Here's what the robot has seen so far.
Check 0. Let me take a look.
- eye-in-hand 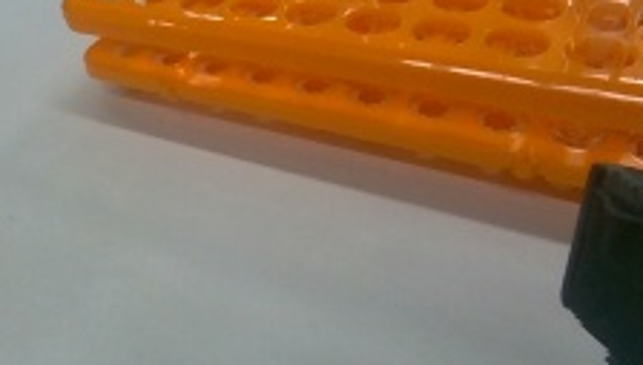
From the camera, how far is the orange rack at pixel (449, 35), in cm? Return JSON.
{"answer_cm": 21.4}
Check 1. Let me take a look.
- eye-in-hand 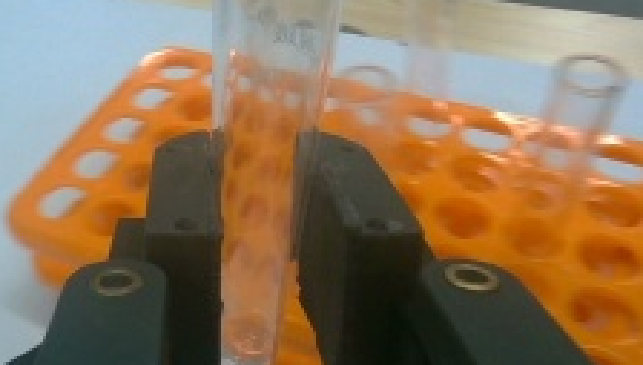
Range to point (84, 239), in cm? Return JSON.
{"answer_cm": 20.8}
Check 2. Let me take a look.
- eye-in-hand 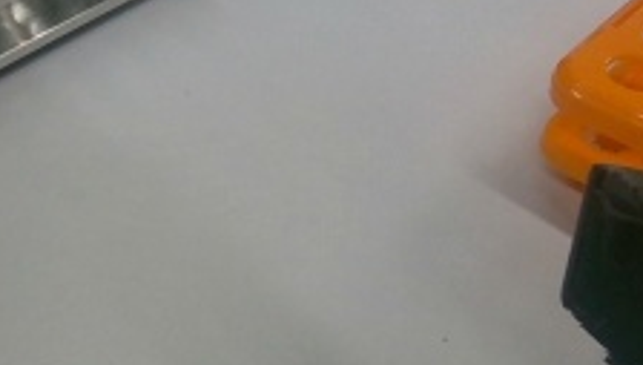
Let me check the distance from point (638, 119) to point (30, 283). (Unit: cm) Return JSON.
{"answer_cm": 20.7}
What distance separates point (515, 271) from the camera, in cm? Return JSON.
{"answer_cm": 22.2}
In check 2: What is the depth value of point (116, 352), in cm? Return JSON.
{"answer_cm": 19.8}
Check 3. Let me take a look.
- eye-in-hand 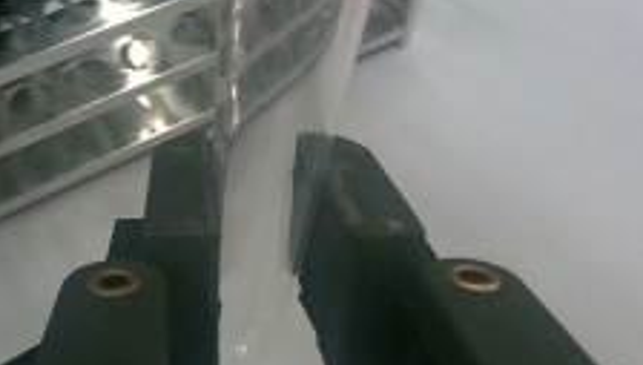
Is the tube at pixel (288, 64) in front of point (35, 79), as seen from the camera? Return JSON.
{"answer": true}
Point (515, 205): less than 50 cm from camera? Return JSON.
{"answer": true}
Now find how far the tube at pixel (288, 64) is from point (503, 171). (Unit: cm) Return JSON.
{"answer_cm": 22.1}
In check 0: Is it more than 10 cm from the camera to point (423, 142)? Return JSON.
{"answer": true}
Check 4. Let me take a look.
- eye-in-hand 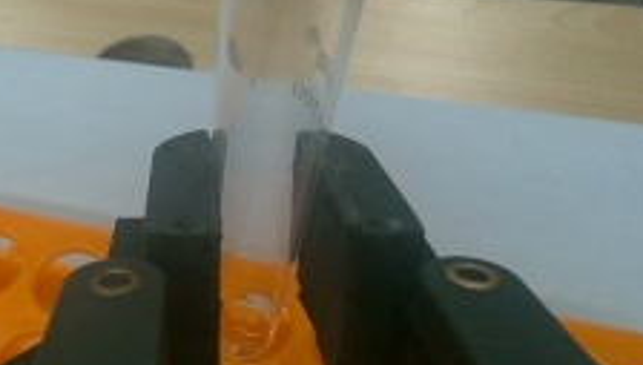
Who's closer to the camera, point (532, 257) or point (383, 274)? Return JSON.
{"answer": "point (383, 274)"}
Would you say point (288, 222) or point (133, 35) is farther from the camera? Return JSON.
{"answer": "point (133, 35)"}
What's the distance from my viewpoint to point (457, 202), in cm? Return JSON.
{"answer_cm": 22.8}
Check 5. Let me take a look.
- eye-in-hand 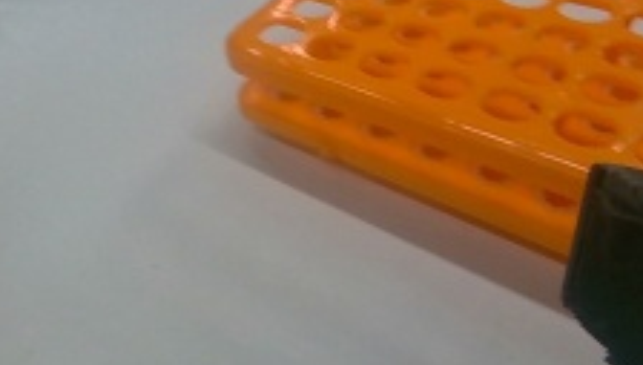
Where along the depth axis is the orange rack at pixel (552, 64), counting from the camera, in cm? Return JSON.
{"answer_cm": 22.9}
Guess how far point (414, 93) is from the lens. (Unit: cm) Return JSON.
{"answer_cm": 21.8}
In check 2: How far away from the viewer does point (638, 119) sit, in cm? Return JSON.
{"answer_cm": 20.5}
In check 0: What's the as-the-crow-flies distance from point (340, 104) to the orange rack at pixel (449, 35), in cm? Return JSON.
{"answer_cm": 4.1}
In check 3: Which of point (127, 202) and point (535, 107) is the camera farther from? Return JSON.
{"answer": "point (535, 107)"}
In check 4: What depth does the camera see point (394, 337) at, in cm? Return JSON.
{"answer_cm": 8.4}
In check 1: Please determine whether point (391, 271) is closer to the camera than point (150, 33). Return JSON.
{"answer": true}
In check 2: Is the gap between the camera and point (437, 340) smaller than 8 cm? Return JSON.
{"answer": false}
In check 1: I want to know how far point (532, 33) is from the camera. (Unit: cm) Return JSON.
{"answer_cm": 43.2}
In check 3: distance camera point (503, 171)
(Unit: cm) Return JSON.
{"answer_cm": 27.3}
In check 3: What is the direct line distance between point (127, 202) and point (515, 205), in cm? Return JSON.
{"answer_cm": 15.4}
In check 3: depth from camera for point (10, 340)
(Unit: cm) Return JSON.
{"answer_cm": 20.4}
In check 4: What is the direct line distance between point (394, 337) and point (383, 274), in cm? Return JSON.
{"answer_cm": 0.9}
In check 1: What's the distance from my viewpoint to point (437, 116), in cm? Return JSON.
{"answer_cm": 25.8}
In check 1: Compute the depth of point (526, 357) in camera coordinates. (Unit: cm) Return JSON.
{"answer_cm": 6.5}
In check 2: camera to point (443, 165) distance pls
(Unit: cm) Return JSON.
{"answer_cm": 25.4}
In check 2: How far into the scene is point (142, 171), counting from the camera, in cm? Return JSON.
{"answer_cm": 25.2}
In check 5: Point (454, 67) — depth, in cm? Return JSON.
{"answer_cm": 22.7}
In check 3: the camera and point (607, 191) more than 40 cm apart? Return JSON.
{"answer": false}
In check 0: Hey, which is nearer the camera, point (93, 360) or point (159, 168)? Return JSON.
{"answer": "point (93, 360)"}
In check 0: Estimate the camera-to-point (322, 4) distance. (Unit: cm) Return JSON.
{"answer_cm": 22.6}
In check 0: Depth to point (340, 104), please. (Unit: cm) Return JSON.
{"answer_cm": 22.4}
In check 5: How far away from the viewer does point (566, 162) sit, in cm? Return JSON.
{"answer_cm": 19.5}
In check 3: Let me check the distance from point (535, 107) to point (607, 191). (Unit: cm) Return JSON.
{"answer_cm": 4.9}
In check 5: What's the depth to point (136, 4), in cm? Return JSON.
{"answer_cm": 36.5}
